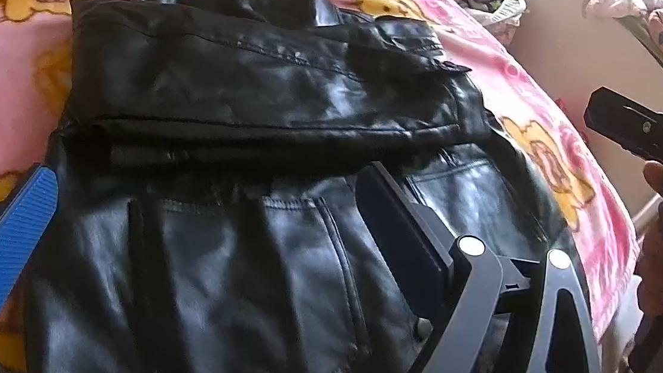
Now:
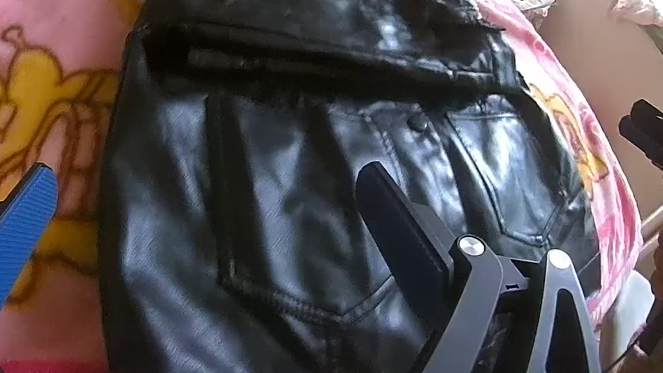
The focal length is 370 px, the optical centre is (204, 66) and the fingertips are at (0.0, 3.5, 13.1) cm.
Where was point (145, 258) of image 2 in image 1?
out of view
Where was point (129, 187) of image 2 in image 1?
[50, 305]
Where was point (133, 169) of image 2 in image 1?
[52, 287]
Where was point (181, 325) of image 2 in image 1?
out of view
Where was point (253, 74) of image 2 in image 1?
[183, 166]
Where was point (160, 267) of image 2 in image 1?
out of view
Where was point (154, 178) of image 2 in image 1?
[74, 294]
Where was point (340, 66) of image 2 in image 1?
[279, 147]
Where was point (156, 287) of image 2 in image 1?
out of view
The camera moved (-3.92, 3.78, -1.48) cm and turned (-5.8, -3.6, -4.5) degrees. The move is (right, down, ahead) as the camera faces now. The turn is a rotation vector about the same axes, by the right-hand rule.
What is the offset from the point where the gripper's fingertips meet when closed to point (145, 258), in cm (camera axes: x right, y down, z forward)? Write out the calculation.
Match in image 1: out of view, so can't triangulate
Depth ≈ 14.9 cm
Right of the camera ≈ -2.7 cm
Down from the camera ≈ 8.6 cm
From the fingertips = (right, down, depth) − fingertips = (-2.7, 8.6, 14.9) − (0.0, 3.5, 13.1) = (-2.7, 5.1, 1.8) cm
Between the fingers? no
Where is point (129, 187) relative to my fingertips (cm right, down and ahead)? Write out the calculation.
Match in image 1: (50, 305)
Lens distortion: too large to triangulate
Depth ≈ 17.6 cm
Right of the camera ≈ -3.7 cm
Down from the camera ≈ 6.1 cm
From the fingertips = (right, down, depth) − fingertips = (-3.7, 6.1, 17.6) − (0.0, 3.5, 13.1) = (-3.7, 2.6, 4.5) cm
Between the fingers? no
